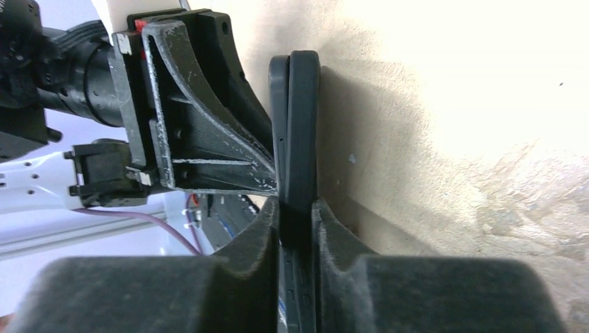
Relative to the camera, pixel (560,60) sits at a depth of 9.1 cm.
Relative to the camera, pixel (307,184) sits at a depth of 13.5 cm.
Relative to the camera, pixel (297,127) sits at a depth of 13.3 cm.
Relative to the camera, pixel (498,253) sits at a depth of 11.5 cm.
Relative to the camera, pixel (349,165) sits at a depth of 17.8 cm.
Relative to the camera, pixel (474,163) sits at a depth of 11.7 cm.
